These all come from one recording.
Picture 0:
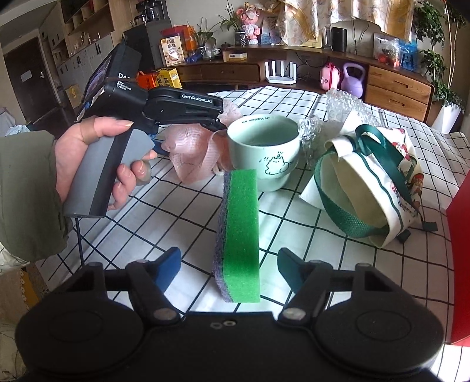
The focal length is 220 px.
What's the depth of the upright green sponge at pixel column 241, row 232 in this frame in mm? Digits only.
155
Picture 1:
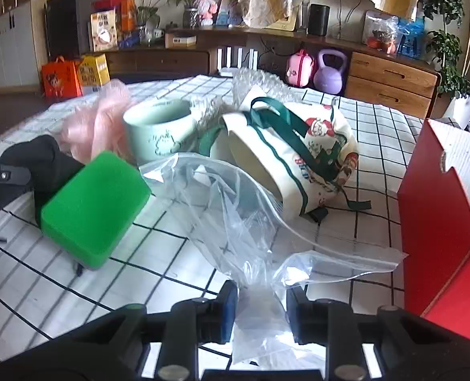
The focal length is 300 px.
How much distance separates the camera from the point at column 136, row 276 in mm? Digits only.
238
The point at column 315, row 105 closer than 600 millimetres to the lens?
yep
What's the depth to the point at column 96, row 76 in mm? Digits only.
1986
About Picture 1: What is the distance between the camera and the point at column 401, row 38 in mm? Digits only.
1418
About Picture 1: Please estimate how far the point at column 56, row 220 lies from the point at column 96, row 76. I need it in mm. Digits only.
2183
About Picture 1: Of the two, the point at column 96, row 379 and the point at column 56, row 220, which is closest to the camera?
point at column 96, row 379
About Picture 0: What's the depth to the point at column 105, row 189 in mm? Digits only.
182
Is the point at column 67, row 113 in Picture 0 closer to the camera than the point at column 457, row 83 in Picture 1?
nope
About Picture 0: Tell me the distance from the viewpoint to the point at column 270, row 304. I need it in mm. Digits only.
178
